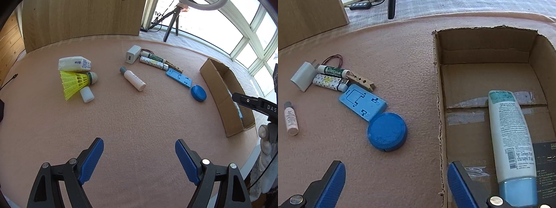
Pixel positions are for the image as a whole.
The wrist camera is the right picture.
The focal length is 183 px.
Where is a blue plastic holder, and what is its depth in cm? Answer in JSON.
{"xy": [362, 103], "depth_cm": 26.3}
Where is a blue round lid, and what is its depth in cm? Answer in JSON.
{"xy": [387, 131], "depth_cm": 22.4}
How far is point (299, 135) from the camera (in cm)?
27.5
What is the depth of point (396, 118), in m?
0.231
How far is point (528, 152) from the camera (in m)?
0.147
